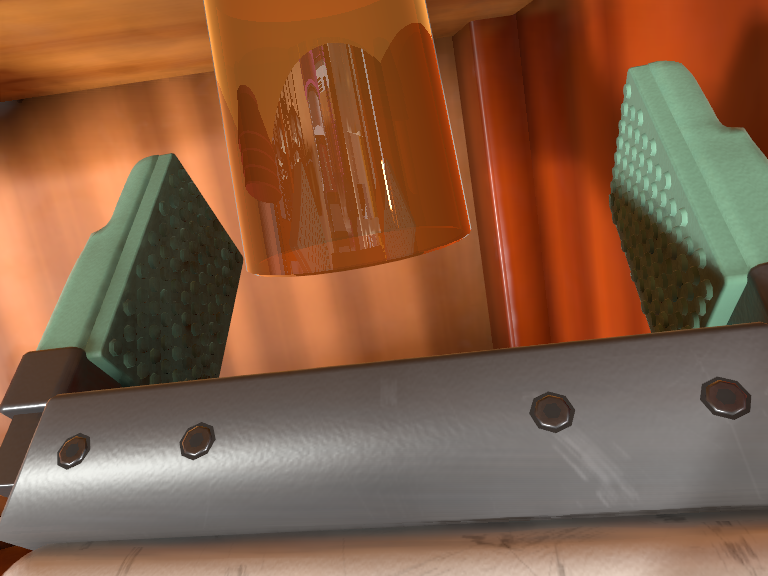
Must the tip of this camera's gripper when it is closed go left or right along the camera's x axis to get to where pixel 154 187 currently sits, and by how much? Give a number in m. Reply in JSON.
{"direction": "left", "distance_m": 0.052}

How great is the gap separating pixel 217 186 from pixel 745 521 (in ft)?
0.982

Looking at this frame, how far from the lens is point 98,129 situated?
0.970 ft

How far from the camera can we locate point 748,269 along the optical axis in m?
0.075

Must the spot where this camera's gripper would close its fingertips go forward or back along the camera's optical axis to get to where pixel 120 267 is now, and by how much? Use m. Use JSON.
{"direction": "back", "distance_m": 0.026}

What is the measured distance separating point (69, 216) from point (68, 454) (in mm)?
271

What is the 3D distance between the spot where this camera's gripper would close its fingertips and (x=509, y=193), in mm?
191

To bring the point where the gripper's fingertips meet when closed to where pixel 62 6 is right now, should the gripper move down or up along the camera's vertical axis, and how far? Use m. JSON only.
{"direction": "up", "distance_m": 0.061}

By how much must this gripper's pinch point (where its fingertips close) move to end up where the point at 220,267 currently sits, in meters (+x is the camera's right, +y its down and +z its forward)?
(-0.045, 0.020, 0.009)

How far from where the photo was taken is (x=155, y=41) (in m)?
0.224

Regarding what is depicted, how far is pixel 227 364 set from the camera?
33.1 cm

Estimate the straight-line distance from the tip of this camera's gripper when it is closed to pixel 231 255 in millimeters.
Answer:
49

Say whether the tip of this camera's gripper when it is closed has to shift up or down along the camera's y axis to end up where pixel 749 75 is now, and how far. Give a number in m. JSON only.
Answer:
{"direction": "up", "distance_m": 0.034}

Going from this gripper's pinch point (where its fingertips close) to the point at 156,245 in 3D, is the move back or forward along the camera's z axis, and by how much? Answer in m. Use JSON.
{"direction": "back", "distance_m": 0.017}

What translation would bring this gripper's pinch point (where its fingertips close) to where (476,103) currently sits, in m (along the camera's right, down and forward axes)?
(0.046, -0.075, 0.171)

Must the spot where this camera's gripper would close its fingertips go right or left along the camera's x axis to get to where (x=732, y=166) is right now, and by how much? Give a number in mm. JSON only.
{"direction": "right", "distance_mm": 49}

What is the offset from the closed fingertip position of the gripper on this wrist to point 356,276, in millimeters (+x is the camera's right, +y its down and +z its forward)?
(-21, 18, 205)

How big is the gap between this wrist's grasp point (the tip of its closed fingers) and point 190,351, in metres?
0.061

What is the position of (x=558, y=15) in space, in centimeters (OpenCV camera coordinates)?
(7.8, -12.2, 24.8)
